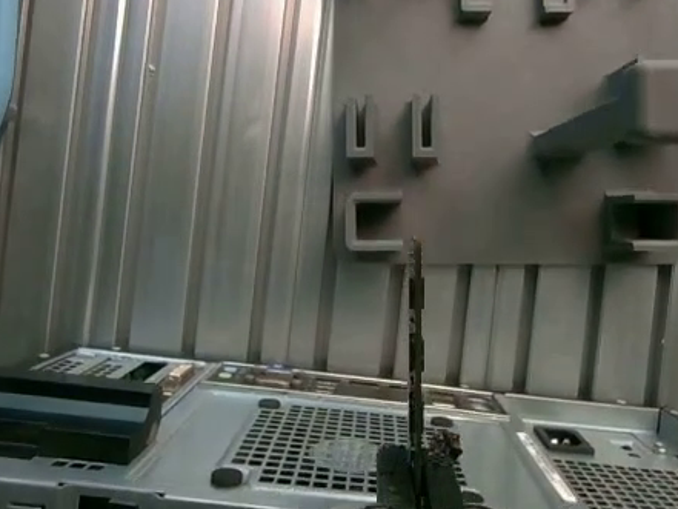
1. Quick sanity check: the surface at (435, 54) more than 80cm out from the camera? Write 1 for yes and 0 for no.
0
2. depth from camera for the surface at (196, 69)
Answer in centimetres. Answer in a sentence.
The distance between the lens and the surface at (196, 69) is 35.9cm.
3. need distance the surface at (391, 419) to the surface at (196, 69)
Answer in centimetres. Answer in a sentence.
The Euclidean distance from the surface at (391, 419) to the surface at (196, 69) measures 22.6cm.
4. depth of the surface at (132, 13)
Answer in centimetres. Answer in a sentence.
In this image, the depth of the surface at (132, 13) is roughly 35.9cm.
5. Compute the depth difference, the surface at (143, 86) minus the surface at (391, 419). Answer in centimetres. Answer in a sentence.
Taking the surface at (391, 419) as the reference, the surface at (143, 86) is farther away by 7.3cm.
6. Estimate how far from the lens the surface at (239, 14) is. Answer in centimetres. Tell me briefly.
Measured from the camera, the surface at (239, 14) is 35.6cm away.
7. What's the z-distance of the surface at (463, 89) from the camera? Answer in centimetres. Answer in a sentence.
The camera's distance to the surface at (463, 89) comes out to 34.5cm.
